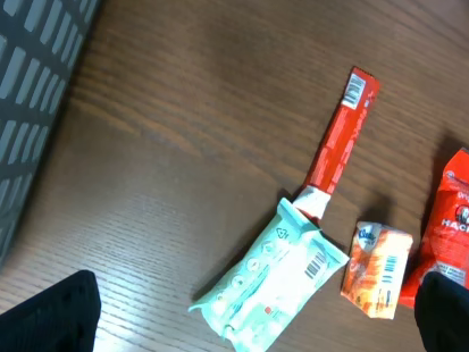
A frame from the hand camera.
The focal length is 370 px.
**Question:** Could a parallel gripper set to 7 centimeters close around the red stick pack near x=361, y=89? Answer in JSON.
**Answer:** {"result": true}

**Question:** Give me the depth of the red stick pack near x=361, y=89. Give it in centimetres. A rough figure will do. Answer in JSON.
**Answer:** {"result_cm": 35}

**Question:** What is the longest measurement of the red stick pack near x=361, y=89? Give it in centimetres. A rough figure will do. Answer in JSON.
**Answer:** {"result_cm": 15}

